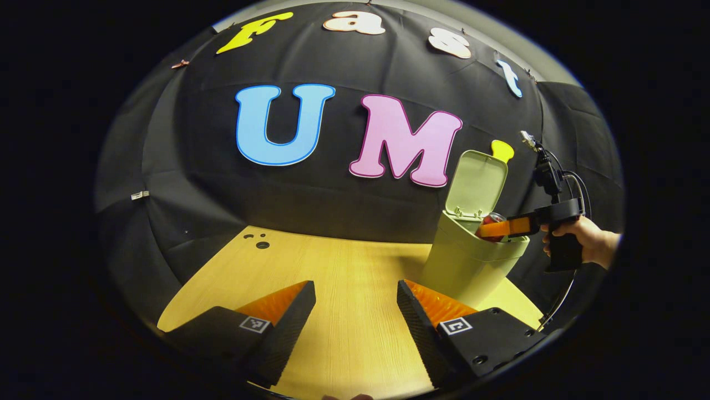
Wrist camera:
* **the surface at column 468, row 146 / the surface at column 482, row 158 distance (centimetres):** 20.4
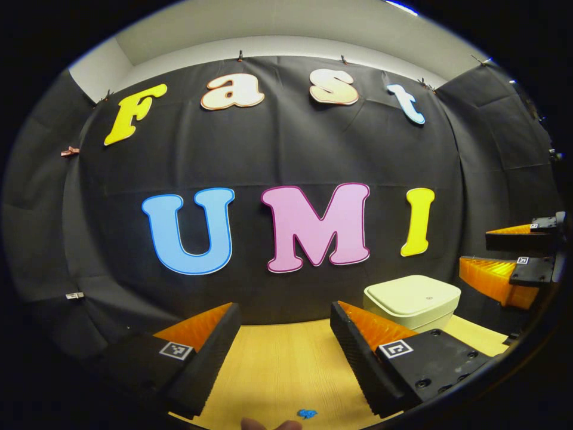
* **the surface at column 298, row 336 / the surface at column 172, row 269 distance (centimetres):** 53.1
